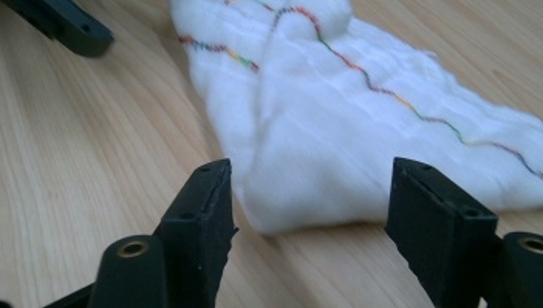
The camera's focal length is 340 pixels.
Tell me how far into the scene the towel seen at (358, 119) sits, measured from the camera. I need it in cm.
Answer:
Approximately 15.9 cm
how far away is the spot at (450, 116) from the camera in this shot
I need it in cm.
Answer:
Approximately 18.2 cm
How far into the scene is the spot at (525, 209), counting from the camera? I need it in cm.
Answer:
Approximately 16.6 cm
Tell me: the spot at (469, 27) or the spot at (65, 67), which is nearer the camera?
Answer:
The spot at (65, 67)
